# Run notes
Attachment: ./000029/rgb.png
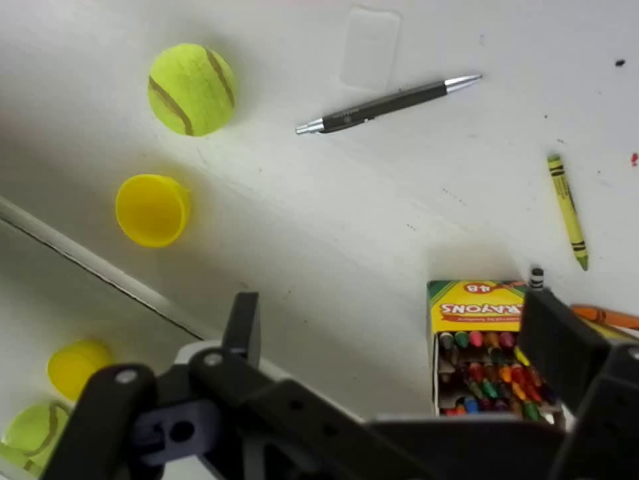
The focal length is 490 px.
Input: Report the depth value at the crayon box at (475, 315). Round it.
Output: 33 centimetres
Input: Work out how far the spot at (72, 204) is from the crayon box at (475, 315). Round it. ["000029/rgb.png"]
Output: 35 centimetres
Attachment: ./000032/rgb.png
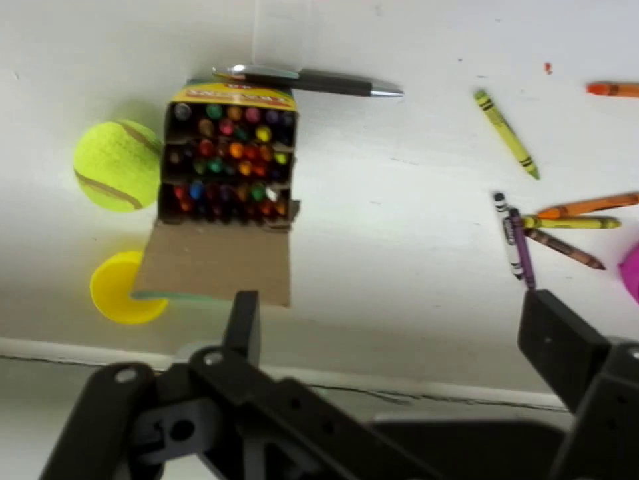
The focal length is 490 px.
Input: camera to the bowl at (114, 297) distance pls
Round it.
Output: 38 centimetres
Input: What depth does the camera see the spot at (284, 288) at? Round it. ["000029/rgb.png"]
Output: 42 centimetres
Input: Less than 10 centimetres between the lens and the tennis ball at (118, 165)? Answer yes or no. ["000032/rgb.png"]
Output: no
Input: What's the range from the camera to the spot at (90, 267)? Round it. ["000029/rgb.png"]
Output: 45 centimetres
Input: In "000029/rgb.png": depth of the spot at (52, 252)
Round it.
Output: 45 centimetres
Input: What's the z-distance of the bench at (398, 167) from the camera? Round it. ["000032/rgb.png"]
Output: 38 centimetres
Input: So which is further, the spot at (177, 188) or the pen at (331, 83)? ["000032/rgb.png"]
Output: the pen at (331, 83)
